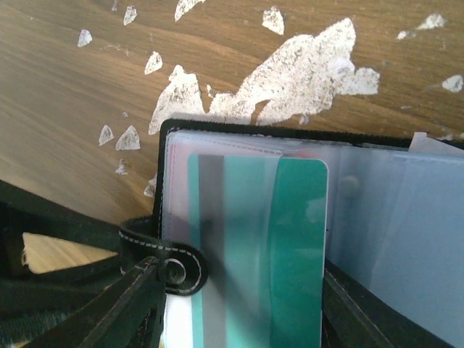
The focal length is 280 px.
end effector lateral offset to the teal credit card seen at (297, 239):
right 18 millimeters
